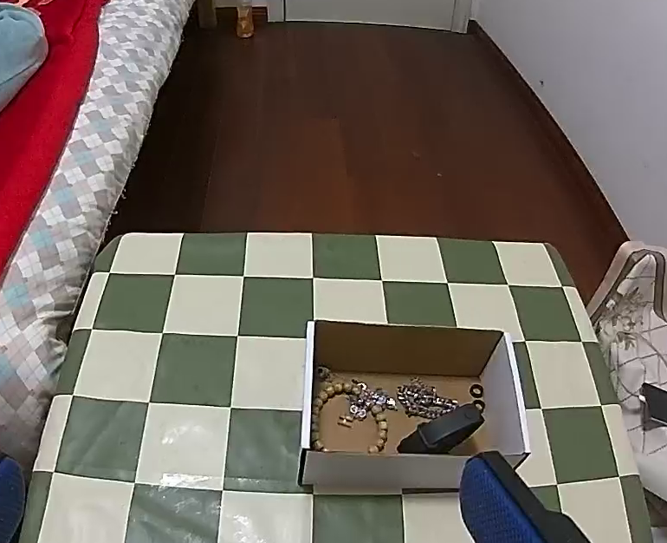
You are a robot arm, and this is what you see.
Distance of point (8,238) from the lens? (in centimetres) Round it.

53 centimetres

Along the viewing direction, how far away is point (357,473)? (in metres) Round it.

0.40 metres

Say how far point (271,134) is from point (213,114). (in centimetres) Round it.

23 centimetres

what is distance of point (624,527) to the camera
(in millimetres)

409 millimetres

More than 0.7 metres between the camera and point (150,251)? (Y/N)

N

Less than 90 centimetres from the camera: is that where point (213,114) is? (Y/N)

N

